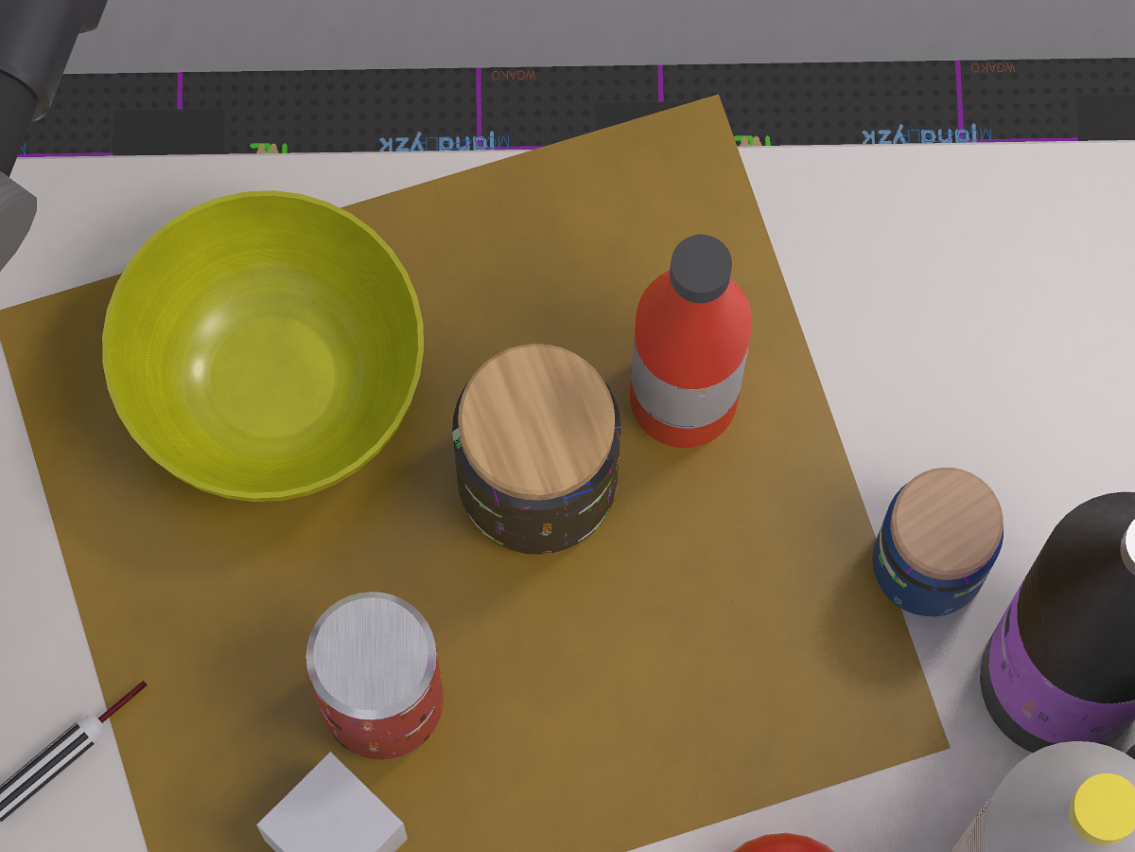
- What's the camera's distance to the jar at <938, 541> in metres?
- 1.78m.
- Camera distance of the spot at <263, 417> in metres?
- 1.89m.
- What distance is the can at <375, 675> from the camera at in metres?
- 1.73m.
- Work out how far the block at <332, 815> is from the camera's viewpoint. Use metres.
- 1.78m.
- Could you estimate how far the spot at <138, 537> is from the camera in metres?
- 1.88m.
- Which has more distance from the camera: the spot at <1028, 25> or the spot at <327, 239>?
- The spot at <1028, 25>.
- How far is the spot at <235, 142> beyond the spot at <338, 481> as seen from the camera in metres?
- 0.78m.
